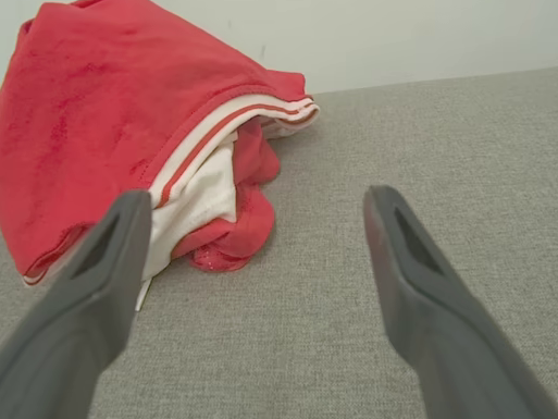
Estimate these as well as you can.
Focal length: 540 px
1. How far away does pixel (x=259, y=379) sit from the point where this was shot?
[a] 37.8 cm
[b] 12.6 cm
[c] 21.8 cm
[d] 7.3 cm
[c] 21.8 cm
2. Estimate, in the real 3D scene, the distance from pixel (x=109, y=130) to pixel (x=217, y=105).
[a] 3.7 cm
[b] 5.9 cm
[b] 5.9 cm
3. Okay, pixel (x=553, y=91) versus pixel (x=109, y=130): which one's closer to the camera?
[a] pixel (x=109, y=130)
[b] pixel (x=553, y=91)
[a] pixel (x=109, y=130)
4. Please compute the straight-line distance between pixel (x=99, y=134) and pixel (x=450, y=28).
[a] 45.3 cm
[b] 85.0 cm
[a] 45.3 cm
5. I want to know how far pixel (x=208, y=220) is from the camera.
[a] 25.5 cm
[b] 18.1 cm
[a] 25.5 cm
6. Range to pixel (x=450, y=28)?
[a] 29.0 cm
[b] 57.1 cm
[c] 7.5 cm
[d] 14.7 cm
[b] 57.1 cm
